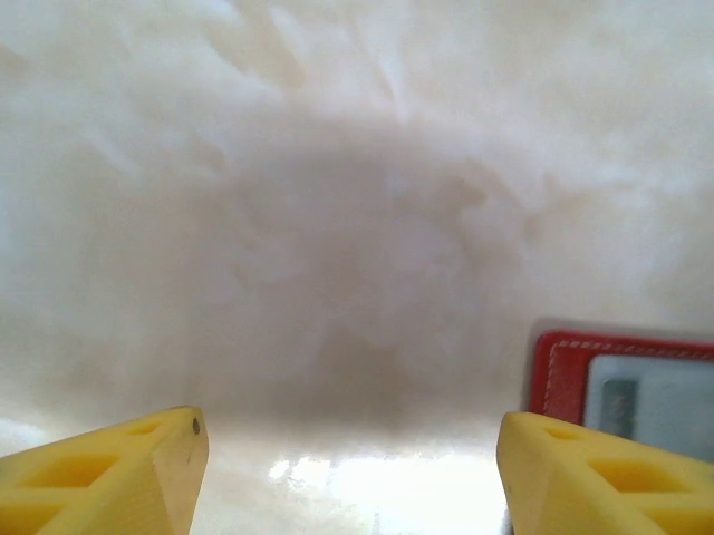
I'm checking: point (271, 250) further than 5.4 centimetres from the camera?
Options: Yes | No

Yes

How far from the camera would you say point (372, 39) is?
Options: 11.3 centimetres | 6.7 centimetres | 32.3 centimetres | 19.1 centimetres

11.3 centimetres

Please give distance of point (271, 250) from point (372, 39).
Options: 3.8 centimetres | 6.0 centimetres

6.0 centimetres

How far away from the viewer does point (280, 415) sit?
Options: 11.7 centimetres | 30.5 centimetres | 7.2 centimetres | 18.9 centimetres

11.7 centimetres

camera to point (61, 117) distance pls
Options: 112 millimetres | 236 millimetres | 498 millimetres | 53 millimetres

112 millimetres

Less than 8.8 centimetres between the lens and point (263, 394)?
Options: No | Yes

No

